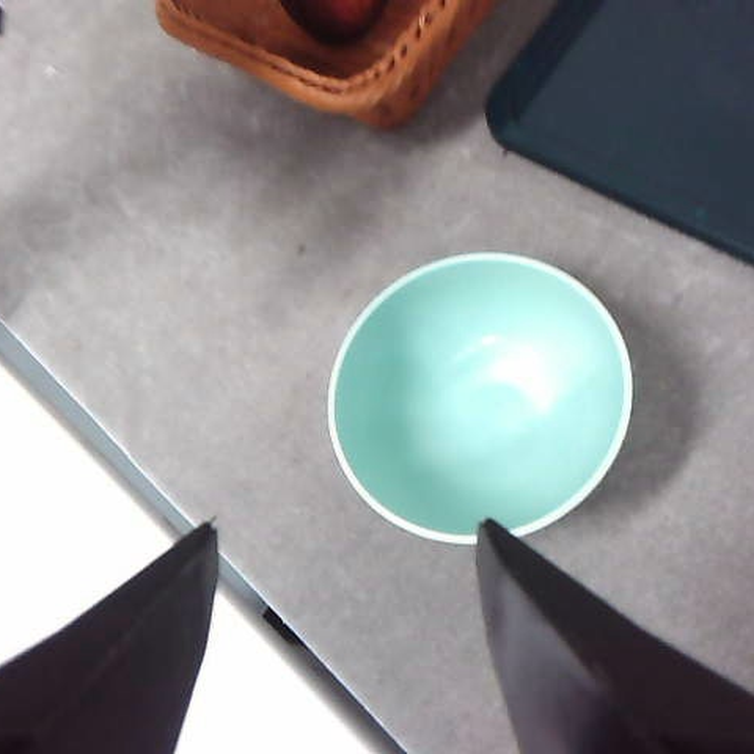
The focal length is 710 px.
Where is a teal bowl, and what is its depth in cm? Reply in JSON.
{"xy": [479, 391], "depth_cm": 33.4}
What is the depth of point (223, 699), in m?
0.335
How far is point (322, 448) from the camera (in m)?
0.358
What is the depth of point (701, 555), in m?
0.281
